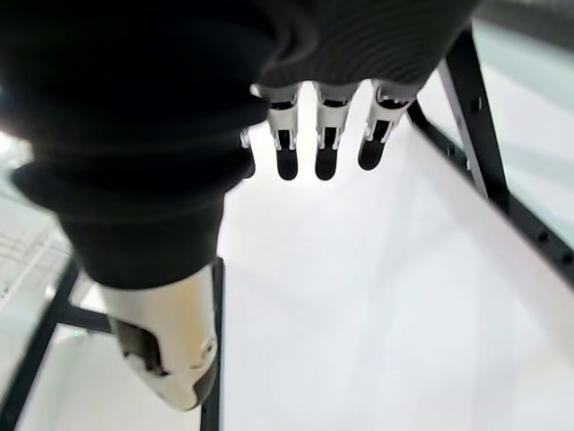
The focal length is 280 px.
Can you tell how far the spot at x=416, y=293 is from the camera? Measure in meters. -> Approximately 0.378 meters.
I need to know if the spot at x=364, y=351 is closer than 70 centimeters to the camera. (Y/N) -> Y
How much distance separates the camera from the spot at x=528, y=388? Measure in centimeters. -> The camera is 26.1 centimeters from the spot at x=528, y=388.
